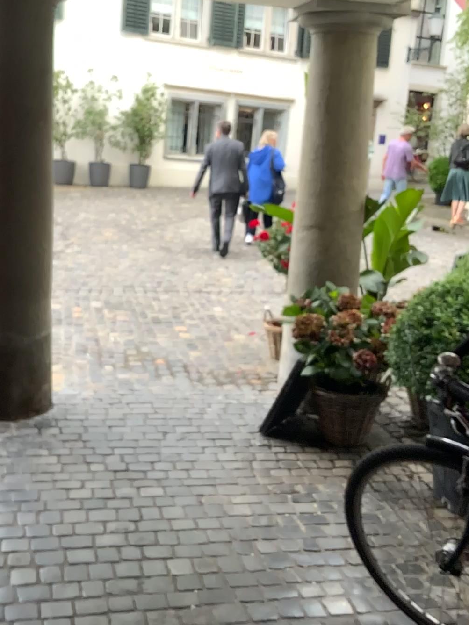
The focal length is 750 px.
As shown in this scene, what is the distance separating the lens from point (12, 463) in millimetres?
3238

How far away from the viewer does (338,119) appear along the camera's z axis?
388 cm

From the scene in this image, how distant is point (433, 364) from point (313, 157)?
4.90 feet

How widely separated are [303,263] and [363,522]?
1.60m

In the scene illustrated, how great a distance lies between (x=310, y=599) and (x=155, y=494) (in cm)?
83

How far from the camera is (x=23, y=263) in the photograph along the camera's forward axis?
3.66 m

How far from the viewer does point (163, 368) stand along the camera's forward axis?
4693 mm

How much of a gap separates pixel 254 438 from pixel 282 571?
3.82 ft

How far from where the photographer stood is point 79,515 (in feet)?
9.31

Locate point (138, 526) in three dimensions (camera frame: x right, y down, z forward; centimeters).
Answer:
(-35, 79, 280)

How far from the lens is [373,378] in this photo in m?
3.63

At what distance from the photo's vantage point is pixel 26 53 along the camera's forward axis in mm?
3457

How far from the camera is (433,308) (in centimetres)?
299

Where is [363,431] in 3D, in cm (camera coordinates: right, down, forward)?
(64, 59, 382)

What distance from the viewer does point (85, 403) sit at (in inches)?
159

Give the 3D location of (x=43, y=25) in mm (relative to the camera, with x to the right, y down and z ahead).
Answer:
(-915, -1382, 3484)
